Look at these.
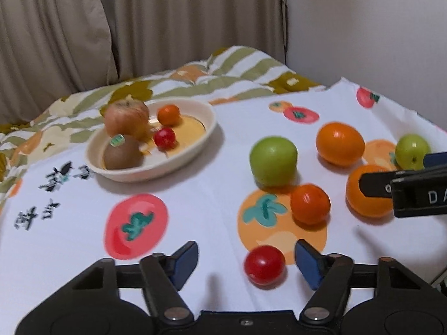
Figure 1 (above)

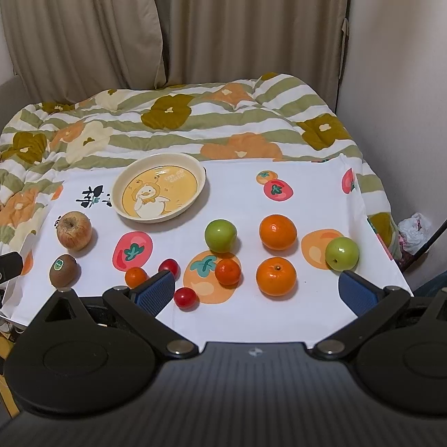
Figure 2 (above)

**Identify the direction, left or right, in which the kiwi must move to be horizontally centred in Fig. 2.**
right

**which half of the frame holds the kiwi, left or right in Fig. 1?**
left

